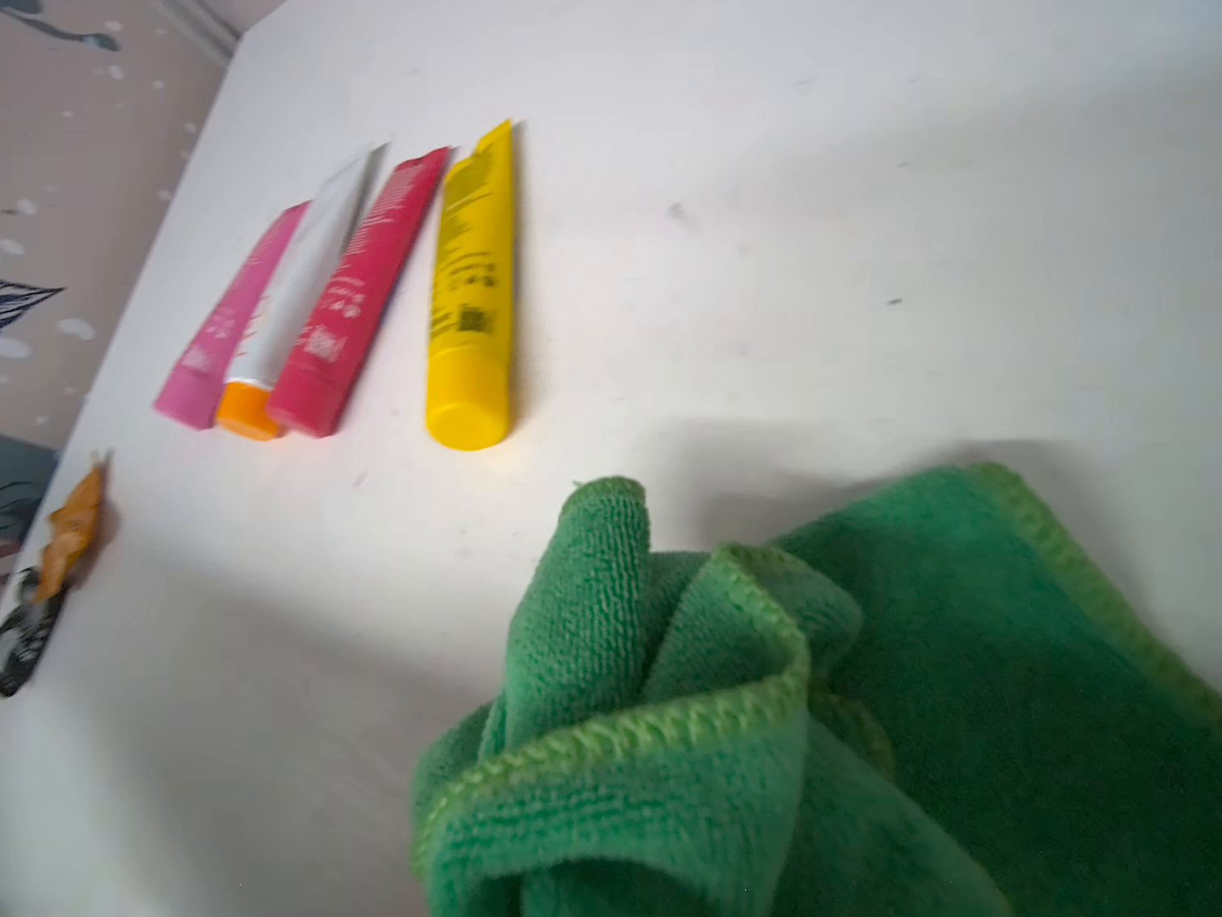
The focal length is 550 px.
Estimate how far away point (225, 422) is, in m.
0.26
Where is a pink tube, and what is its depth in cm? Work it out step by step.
Pixel: (192, 391)
Edge pixels: (181, 422), (270, 225)
Size in the image = √((270 − 181)² + (422 − 225)²) = 216 px
Real size ≈ 13.2 cm
Depth = focal length × real size ÷ size in the image = 550 × 13.2 ÷ 216 = 33.6 cm
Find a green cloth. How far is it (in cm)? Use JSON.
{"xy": [895, 702], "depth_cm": 9.5}
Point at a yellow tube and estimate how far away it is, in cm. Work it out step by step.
Pixel: (473, 272)
Edge pixels: (433, 283), (511, 286)
Size in the image = √((511 − 433)² + (286 − 283)²) = 78 px
Real size ≈ 2.9 cm
Depth = focal length × real size ÷ size in the image = 550 × 2.9 ÷ 78 = 20.4 cm
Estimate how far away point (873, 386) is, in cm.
12.4
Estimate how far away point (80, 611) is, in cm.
36.6
